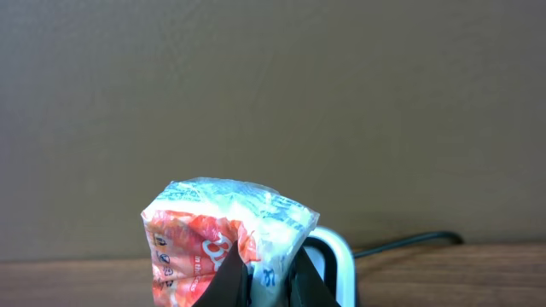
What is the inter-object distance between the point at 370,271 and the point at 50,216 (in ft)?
1.159

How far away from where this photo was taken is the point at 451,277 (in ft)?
0.670

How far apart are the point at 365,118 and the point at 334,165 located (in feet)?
0.139

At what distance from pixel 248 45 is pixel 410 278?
0.210 metres

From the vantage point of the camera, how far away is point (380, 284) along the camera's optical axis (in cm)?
21.5

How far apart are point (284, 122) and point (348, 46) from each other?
0.216 feet

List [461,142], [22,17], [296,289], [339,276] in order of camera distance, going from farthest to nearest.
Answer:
[22,17] → [461,142] → [339,276] → [296,289]

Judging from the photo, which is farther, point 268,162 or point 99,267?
point 99,267

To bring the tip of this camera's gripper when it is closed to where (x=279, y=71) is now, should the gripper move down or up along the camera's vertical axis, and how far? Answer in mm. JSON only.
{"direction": "up", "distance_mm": 89}

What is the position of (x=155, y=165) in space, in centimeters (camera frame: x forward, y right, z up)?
(24.8, -10.3, -1.2)

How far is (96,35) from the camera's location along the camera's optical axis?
0.650ft

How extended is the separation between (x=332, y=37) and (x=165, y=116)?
0.453ft

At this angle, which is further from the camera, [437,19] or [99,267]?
[99,267]

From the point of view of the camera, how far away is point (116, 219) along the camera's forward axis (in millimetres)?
298

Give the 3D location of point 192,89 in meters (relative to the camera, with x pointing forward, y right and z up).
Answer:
(0.204, -0.058, 0.046)

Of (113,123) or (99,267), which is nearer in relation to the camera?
(113,123)

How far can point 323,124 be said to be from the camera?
0.645 feet

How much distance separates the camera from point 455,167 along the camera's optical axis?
0.628 ft

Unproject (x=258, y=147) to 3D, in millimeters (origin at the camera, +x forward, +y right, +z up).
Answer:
(217, -10, 4)

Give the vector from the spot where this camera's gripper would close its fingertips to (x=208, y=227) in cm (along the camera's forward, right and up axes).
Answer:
(0.3, -2.2, 0.8)

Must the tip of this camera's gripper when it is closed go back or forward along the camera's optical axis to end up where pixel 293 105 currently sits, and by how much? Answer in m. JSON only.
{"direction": "forward", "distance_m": 0.099}

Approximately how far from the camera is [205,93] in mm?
203

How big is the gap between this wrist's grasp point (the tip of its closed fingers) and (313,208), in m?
0.145

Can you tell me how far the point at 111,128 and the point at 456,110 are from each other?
0.263 metres

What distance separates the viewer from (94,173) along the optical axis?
27.0cm

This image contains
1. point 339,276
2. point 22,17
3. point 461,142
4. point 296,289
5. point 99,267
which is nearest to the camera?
point 296,289

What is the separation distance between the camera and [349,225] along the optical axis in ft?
0.774
